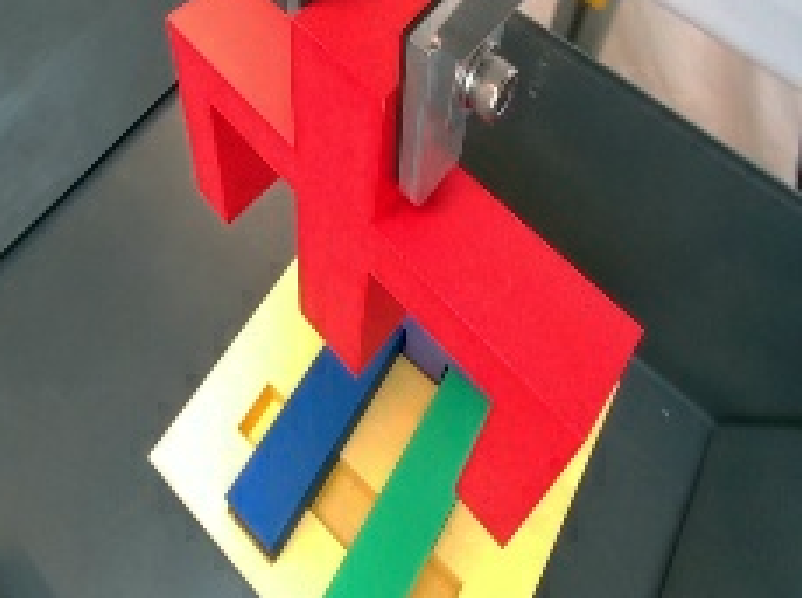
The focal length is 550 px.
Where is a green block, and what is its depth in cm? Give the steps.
Location: (415, 505)
Edge pixels: (376, 504), (438, 535)
Apparent size = √((438 - 376)² + (535 - 504)²) = 69 px
Physical size ≈ 3.8 cm
Distance = focal length · physical size / apparent size = 550 · 3.8 / 69 = 30.3 cm
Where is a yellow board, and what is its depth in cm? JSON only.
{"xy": [218, 438], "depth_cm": 36.3}
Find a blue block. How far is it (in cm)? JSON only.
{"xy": [309, 435], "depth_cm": 33.7}
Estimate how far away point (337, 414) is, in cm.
34.3
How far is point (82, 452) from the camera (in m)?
0.41
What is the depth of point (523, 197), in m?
0.46
